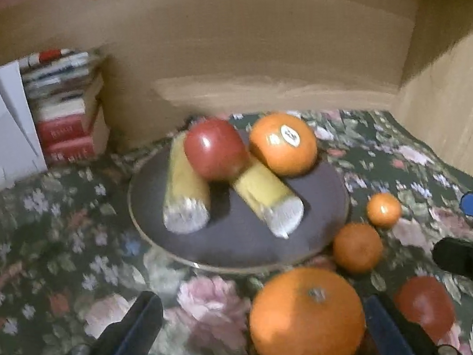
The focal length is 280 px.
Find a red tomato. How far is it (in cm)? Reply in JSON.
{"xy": [215, 151], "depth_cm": 19.1}
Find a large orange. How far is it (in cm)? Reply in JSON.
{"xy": [307, 314], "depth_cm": 12.6}
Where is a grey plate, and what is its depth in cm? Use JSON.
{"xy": [235, 242], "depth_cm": 20.8}
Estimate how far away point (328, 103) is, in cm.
43.7
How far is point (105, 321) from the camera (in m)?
0.149
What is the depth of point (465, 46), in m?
0.277
